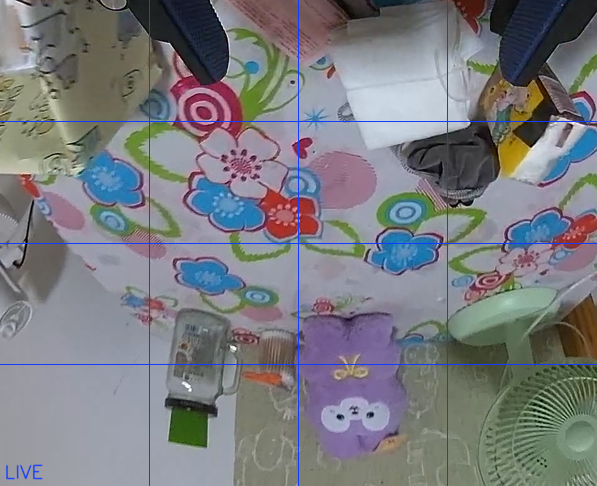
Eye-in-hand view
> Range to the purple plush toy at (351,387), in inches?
18.8 in
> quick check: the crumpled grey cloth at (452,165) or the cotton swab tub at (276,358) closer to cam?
the crumpled grey cloth
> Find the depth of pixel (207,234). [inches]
14.5 in
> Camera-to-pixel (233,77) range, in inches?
8.8 in
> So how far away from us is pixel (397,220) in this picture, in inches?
13.1 in
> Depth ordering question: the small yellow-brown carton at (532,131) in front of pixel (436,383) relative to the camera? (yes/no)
yes
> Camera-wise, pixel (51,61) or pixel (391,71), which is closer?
pixel (51,61)
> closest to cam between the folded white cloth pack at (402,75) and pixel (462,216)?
the folded white cloth pack at (402,75)
